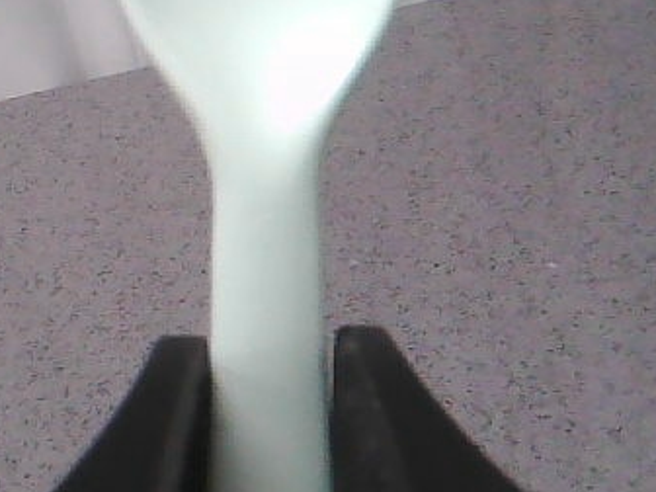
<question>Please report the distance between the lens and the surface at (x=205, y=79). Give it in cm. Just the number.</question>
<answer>12.6</answer>
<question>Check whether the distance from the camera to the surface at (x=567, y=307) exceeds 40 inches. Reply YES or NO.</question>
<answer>NO</answer>
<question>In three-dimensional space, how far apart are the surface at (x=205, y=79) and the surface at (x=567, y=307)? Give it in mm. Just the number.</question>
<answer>429</answer>
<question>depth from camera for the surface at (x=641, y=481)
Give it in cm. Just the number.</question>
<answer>45.5</answer>
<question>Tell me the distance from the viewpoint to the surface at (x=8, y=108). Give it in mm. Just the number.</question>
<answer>731</answer>
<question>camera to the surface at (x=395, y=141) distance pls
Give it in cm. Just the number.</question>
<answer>64.3</answer>
